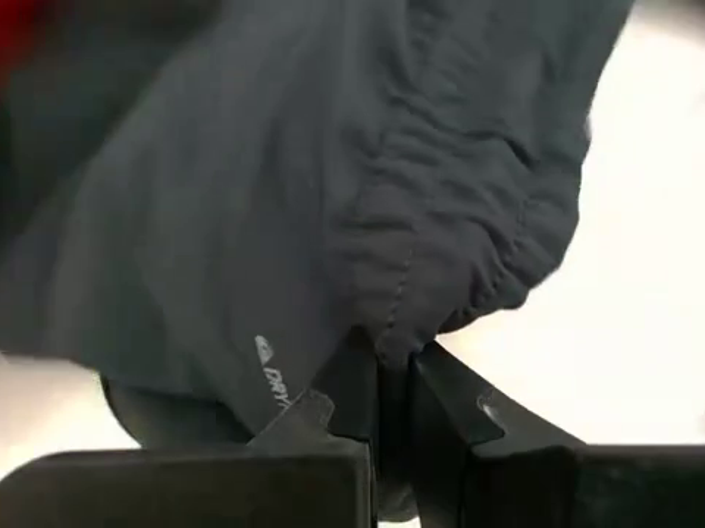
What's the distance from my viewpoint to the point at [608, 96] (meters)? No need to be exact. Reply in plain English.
Measured from the camera, the point at [608, 96] is 0.49 m away.
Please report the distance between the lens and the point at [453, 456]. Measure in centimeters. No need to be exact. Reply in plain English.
From the lens, the point at [453, 456] is about 6 cm away.
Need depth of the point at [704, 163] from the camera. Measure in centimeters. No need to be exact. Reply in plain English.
Seen from the camera, the point at [704, 163] lies at a depth of 48 cm.
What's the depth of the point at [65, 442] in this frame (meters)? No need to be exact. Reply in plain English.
Seen from the camera, the point at [65, 442] lies at a depth of 0.30 m.
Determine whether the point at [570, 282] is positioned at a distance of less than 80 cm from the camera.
yes
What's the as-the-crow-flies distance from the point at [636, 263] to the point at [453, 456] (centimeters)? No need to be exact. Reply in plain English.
In the real scene, the point at [636, 263] and the point at [453, 456] are separated by 45 cm, point to point.
